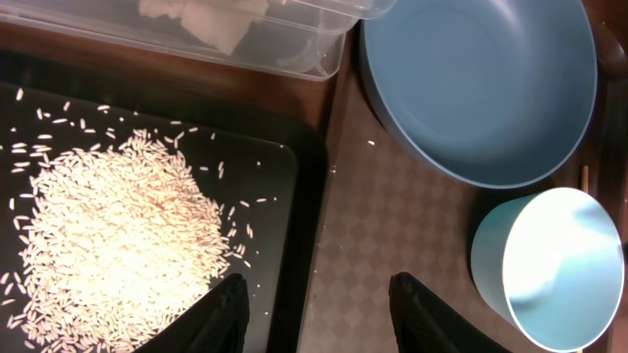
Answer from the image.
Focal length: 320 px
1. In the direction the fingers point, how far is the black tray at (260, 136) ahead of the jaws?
~13.9cm
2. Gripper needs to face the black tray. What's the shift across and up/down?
3.8cm left; 0.0cm up
